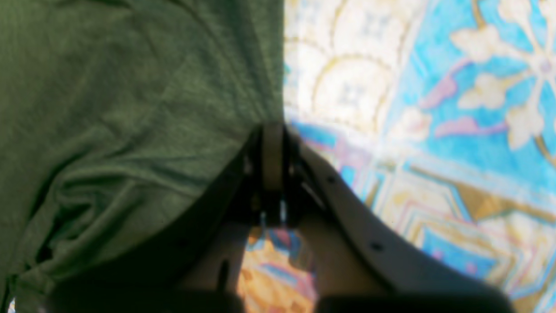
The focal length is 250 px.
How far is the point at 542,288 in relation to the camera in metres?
0.10

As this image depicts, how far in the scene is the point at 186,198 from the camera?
131 millimetres

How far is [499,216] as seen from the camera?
0.10m

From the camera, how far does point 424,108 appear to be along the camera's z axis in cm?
9.8

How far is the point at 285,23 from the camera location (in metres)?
0.11

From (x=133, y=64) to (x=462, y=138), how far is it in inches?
6.17

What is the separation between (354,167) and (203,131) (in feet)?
0.24

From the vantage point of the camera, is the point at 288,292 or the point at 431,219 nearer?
the point at 431,219

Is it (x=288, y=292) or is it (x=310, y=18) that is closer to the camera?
(x=310, y=18)

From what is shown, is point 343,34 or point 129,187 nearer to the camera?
point 343,34

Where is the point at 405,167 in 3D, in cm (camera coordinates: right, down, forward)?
(5.5, 0.5, 10.4)

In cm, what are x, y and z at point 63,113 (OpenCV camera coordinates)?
(-12.9, -2.6, 14.5)

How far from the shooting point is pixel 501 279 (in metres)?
0.10

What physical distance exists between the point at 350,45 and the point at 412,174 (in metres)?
0.06

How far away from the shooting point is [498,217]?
0.10 metres

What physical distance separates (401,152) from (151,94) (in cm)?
12.3

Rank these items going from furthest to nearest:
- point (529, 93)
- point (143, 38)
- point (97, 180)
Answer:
point (97, 180) → point (143, 38) → point (529, 93)

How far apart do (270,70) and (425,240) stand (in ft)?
0.33

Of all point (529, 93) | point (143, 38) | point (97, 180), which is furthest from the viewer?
point (97, 180)

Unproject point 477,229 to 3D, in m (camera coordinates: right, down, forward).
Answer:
(0.083, 0.031, 0.101)

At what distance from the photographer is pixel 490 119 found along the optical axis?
9.2 centimetres

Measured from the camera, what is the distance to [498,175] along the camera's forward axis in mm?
95

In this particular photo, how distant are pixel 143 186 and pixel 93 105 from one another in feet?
0.18
